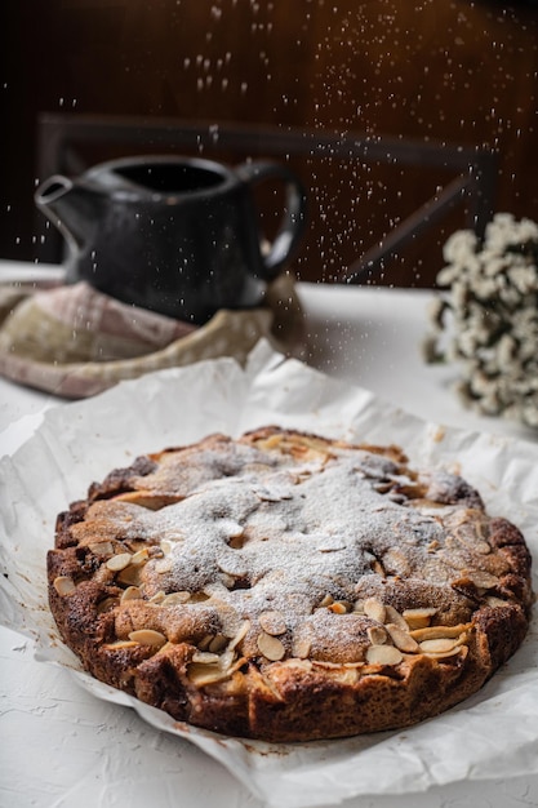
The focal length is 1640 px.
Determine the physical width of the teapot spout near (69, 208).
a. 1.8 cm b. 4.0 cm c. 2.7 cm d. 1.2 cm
b.
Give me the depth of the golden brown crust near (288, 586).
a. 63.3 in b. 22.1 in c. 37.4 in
c.
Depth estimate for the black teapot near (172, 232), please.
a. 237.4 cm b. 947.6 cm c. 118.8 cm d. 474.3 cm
c.
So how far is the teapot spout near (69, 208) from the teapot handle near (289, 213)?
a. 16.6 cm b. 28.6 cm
a.
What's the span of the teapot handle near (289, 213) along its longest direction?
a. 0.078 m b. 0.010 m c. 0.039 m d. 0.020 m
a.
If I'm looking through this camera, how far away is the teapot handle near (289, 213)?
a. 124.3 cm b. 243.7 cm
a.
